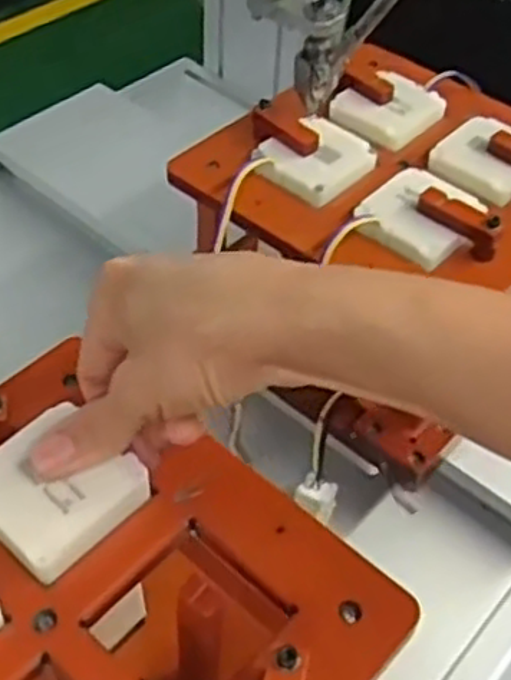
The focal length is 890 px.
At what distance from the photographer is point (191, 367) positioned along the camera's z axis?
0.960 feet

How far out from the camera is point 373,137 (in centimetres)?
48.7

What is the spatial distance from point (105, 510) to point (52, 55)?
221.5 centimetres

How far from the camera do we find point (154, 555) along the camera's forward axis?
0.327 m

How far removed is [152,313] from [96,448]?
61 millimetres

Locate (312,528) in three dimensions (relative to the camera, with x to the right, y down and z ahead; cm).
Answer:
(2.1, 7.0, 33.4)

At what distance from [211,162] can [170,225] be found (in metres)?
0.170

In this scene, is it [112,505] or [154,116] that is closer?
[112,505]

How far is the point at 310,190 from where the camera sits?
0.451m

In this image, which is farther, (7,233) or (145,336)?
(7,233)

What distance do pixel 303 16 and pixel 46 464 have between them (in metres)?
0.257

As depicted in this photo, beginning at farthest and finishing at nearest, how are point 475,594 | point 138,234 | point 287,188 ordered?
point 138,234 > point 475,594 > point 287,188

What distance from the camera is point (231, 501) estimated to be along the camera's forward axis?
341 millimetres

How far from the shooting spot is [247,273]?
28.9cm

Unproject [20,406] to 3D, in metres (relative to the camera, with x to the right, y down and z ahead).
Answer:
(-0.094, 0.027, 0.357)

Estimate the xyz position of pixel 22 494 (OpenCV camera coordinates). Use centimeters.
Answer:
(-8.4, 5.6, 32.4)

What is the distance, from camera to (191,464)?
350 millimetres

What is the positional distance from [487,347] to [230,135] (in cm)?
26.4

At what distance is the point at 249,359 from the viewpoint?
11.31 inches

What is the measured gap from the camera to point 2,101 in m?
2.315

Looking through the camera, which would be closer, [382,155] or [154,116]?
[382,155]

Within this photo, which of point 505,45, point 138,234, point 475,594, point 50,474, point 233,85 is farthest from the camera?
point 233,85

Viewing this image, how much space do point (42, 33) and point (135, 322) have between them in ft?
7.252
